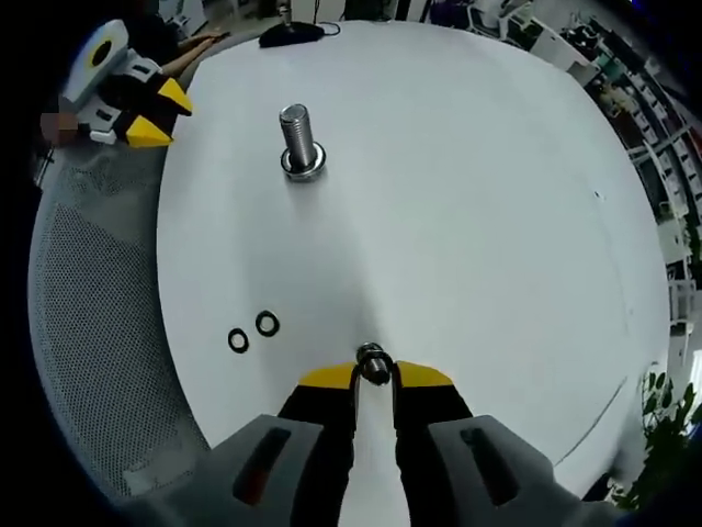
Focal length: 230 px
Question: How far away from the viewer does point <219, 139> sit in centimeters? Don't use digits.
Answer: Nineteen centimetres.

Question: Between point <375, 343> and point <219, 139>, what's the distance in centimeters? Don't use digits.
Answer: Twenty-five centimetres.

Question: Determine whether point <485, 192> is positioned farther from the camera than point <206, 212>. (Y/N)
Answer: Y.

